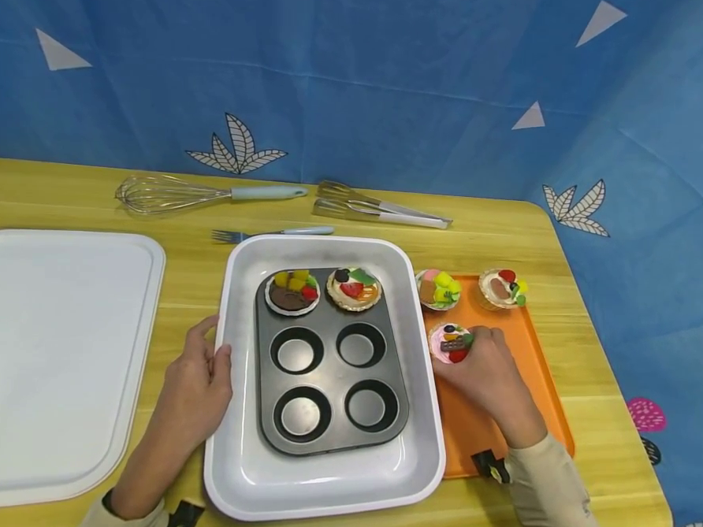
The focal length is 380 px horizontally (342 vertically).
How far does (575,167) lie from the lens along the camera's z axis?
649 millimetres

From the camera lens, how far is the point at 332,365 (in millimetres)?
497

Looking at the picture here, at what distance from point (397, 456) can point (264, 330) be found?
0.236 meters

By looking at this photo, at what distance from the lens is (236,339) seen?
499 millimetres

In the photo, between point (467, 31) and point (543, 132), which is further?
point (543, 132)

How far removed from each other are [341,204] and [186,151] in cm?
26.0

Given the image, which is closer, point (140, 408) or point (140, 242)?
point (140, 408)

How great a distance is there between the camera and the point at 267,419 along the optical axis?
44.6 centimetres

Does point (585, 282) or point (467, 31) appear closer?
point (467, 31)

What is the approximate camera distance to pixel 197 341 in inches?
16.02

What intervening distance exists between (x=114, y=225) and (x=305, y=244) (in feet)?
0.950

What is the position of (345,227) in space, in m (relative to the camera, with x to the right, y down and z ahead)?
(-0.010, -0.067, 0.644)

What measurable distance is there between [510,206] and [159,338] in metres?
0.653

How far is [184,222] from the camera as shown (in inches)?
23.41

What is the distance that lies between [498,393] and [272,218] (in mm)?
429

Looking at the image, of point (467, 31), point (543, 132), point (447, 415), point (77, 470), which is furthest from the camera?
point (543, 132)

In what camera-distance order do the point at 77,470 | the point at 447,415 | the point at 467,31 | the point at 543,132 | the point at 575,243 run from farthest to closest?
the point at 575,243 > the point at 543,132 > the point at 447,415 > the point at 467,31 > the point at 77,470

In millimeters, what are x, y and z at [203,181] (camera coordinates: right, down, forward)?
(-244, -151, 632)

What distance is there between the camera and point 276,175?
0.657 meters

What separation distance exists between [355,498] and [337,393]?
121 millimetres

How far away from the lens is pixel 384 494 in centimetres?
42.6

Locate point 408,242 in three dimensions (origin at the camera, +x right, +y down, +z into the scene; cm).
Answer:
(9.9, -4.2, 66.1)

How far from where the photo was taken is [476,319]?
23.91 inches
